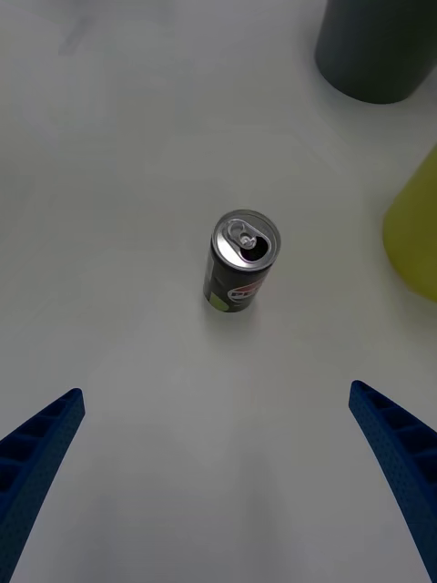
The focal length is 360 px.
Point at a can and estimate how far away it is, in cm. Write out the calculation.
Pixel: (240, 251)
Opposite edges: (210, 247), (266, 275)
Size in the image = sqrt((266 - 210)^2 + (275 - 247)^2) = 63 px
Physical size: about 4.7 cm
Depth = focal length * physical size / size in the image = 360 * 4.7 / 63 = 26.9 cm
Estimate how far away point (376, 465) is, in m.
0.313
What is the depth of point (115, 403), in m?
0.302
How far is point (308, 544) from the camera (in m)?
0.284
